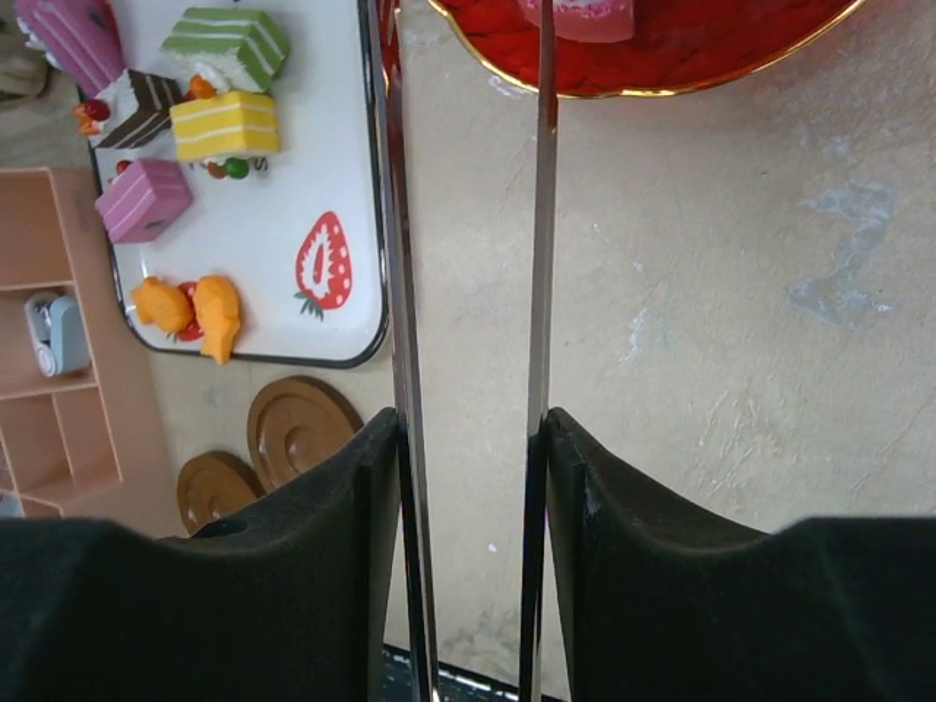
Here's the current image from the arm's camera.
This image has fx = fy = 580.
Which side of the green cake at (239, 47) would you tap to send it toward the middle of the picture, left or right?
left
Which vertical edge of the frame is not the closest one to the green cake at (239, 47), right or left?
right
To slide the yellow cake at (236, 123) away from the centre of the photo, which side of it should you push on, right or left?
right
